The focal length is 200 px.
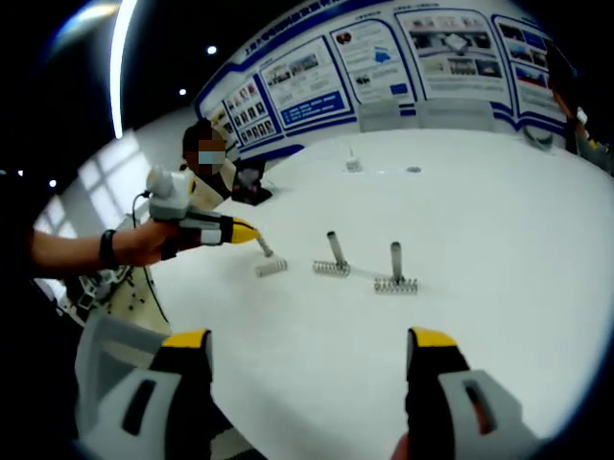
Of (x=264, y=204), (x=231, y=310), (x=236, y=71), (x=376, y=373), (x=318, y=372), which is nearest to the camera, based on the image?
(x=376, y=373)

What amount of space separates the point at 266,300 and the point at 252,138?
11.650ft

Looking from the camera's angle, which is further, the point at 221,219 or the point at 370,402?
the point at 221,219

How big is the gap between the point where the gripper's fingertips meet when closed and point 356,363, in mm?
83

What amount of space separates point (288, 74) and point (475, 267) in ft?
9.268

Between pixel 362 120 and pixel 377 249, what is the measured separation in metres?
1.923

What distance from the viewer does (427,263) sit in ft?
0.744

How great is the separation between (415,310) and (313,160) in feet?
2.417

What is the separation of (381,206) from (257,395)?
359mm

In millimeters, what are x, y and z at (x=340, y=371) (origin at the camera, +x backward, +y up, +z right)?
(-163, -130, 29)

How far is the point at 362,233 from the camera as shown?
321mm

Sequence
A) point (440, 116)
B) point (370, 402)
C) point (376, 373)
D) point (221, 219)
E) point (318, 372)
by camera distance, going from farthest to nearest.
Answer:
point (440, 116) > point (221, 219) > point (318, 372) > point (376, 373) > point (370, 402)

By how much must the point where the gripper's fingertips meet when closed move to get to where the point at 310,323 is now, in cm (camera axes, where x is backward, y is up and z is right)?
(-9.6, -3.9, -0.4)

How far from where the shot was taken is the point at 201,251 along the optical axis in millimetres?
478

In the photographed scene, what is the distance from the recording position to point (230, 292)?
0.312 meters

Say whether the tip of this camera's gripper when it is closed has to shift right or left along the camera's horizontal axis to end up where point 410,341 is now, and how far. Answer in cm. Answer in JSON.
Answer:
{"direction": "right", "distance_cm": 5.2}

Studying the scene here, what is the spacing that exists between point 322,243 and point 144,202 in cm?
435.3

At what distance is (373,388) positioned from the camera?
137 mm

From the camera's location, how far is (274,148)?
305.7 centimetres

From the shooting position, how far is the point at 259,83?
88.89 inches

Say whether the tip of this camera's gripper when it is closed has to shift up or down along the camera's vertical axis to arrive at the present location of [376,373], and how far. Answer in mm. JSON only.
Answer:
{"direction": "down", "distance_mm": 64}

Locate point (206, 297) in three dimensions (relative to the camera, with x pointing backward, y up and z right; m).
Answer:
(-0.321, -0.109, -0.188)

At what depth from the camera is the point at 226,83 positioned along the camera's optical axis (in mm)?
2505

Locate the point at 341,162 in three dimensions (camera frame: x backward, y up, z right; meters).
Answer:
(-0.653, 0.258, 0.106)

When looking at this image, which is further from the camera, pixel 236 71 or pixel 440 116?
pixel 236 71

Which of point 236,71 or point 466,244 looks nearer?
point 466,244

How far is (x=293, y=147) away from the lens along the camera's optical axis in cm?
284.6
